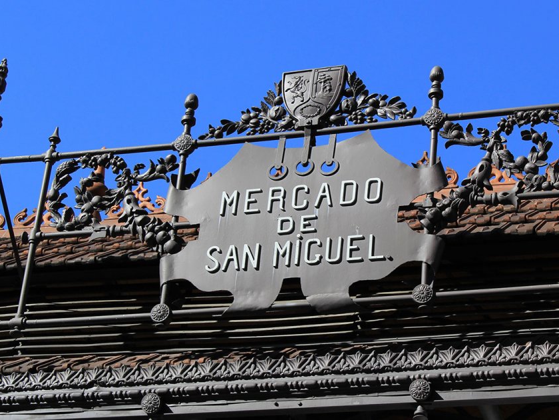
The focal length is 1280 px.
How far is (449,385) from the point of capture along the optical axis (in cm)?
821

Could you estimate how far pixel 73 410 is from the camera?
897 centimetres

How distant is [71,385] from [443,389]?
103 inches

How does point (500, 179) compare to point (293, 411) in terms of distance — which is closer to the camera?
point (293, 411)

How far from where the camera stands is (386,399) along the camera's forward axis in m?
8.30

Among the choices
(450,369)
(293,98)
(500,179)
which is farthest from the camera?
(500,179)

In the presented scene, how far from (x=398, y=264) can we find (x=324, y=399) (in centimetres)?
107

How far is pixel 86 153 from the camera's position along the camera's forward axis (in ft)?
32.6

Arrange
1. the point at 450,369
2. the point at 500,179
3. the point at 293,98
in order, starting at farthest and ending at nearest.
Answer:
the point at 500,179 → the point at 293,98 → the point at 450,369

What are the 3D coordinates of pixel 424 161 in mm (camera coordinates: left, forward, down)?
(-1349, 11804, -448)

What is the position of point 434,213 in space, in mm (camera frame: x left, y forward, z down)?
(-1071, 8804, 25)

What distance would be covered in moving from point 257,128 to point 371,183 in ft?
3.54

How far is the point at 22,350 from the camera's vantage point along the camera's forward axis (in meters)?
10.0

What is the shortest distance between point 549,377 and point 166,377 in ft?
8.52

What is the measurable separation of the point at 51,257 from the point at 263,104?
7.24ft

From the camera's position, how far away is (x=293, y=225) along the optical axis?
9.20 m

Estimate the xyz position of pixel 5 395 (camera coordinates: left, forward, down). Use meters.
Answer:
(1.93, 9.06, 1.30)

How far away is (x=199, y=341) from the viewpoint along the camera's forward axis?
966cm

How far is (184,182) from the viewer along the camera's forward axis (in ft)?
31.7

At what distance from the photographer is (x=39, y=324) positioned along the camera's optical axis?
9.24 metres

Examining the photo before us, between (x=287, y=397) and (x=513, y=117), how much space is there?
2.53 m

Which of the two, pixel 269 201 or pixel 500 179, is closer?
pixel 269 201
